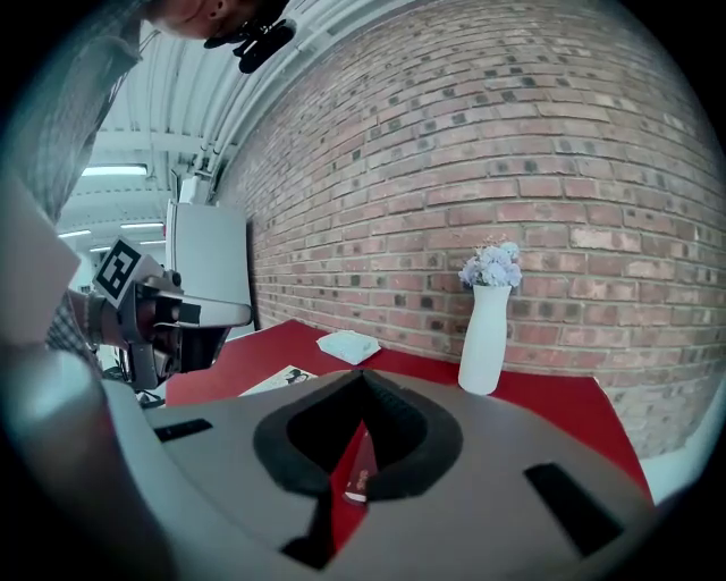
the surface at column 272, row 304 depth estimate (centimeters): 105.8
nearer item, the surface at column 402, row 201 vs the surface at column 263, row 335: surface at column 402, row 201
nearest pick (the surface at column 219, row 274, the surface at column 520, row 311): surface at column 520, row 311
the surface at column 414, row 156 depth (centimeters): 42.2
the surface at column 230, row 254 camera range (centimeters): 100.7
